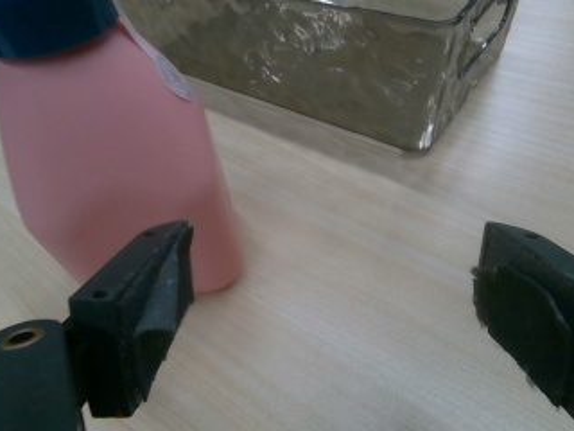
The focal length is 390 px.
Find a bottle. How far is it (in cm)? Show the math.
Location: (112, 157)
Edges: (9, 169), (201, 108)
Apparent size = √((201 - 9)² + (169 - 108)²) = 201 px
True size ≈ 6.2 cm
Depth = focal length · true size / apparent size = 390 · 6.2 / 201 = 12.0 cm
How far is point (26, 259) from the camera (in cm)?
20.5
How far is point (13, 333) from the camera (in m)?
0.061
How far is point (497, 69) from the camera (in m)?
0.281
